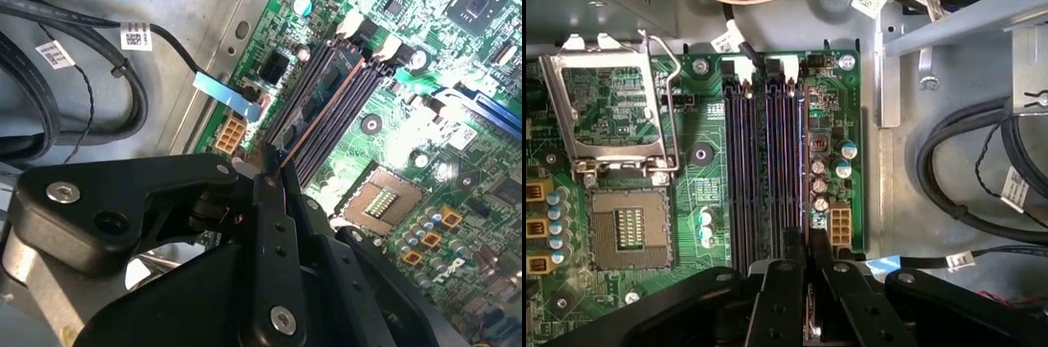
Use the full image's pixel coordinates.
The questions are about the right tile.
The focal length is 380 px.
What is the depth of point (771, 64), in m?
0.171
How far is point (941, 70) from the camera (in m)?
0.202
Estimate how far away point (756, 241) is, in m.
0.186
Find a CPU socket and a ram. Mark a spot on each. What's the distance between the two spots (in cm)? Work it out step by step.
CPU socket: pixel (629, 223), depth ≈ 18.9 cm
Ram: pixel (805, 167), depth ≈ 18.1 cm
Gap in the image plane ≈ 9.2 cm
Depth gap = 18.9 − 18.1 = 0.8 cm
Total distance = √(gap in the image plane² + depth gap²) = √(9.2² + 0.8²) = 9.2 cm
